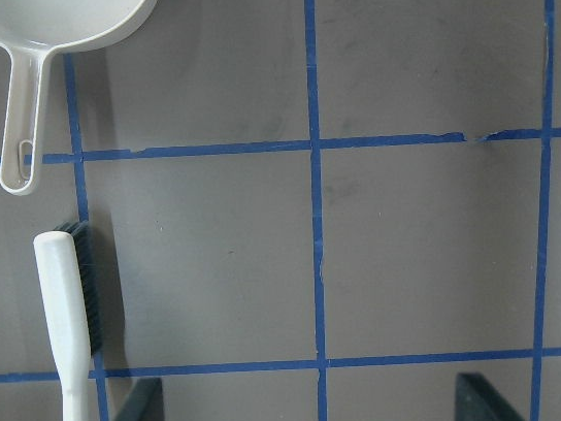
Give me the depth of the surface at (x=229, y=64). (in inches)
18.7 in.
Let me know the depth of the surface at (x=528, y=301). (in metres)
0.517 m.
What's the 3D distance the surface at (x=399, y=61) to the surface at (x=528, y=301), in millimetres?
292 mm.
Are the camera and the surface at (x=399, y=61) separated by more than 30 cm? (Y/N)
Y.
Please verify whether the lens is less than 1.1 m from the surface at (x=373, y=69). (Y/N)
Y.
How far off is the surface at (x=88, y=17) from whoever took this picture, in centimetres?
46.7 cm.
